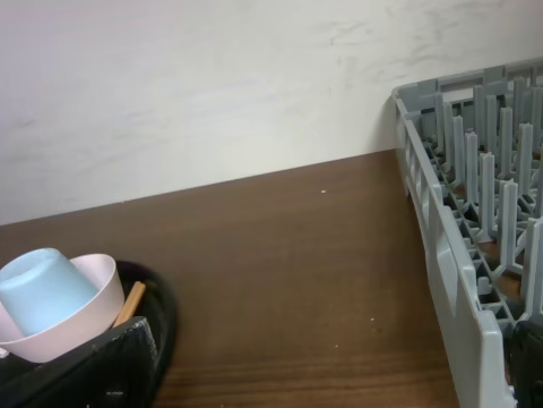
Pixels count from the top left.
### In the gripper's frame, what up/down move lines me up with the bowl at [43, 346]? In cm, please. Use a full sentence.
The TCP, moving up or down in the gripper's frame to center on the bowl at [43, 346], needs to go 17 cm down.

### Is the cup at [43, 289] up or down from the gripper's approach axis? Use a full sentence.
In the gripper's frame, pointing straight at the cup at [43, 289] requires the gripper to move down.

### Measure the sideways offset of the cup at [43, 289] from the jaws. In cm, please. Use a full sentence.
Laterally, the cup at [43, 289] lies away from the gripper tips by 25 cm to the left.

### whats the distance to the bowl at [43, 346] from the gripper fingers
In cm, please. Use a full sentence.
The straight-line distance between the gripper tips and the bowl at [43, 346] is 34 cm.

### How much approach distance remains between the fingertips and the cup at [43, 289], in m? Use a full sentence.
In the pointing direction, the distance still to close between the jaws and the cup at [43, 289] is 0.19 m.

